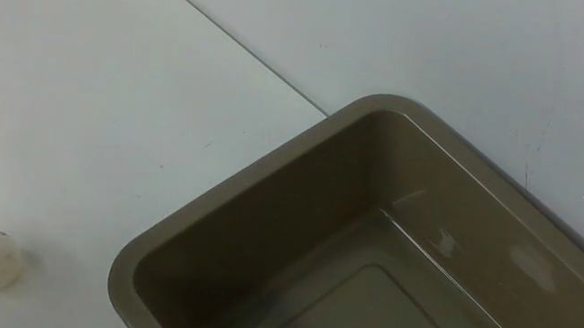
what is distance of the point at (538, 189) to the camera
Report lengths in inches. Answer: roughly 19.6 in
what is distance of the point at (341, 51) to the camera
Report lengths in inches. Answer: roughly 23.1 in
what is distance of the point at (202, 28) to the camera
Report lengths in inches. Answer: roughly 28.2 in
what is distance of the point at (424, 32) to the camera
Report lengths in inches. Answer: roughly 19.5 in
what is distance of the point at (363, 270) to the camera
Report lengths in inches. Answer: roughly 22.4 in
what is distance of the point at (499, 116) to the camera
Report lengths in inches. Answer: roughly 19.1 in
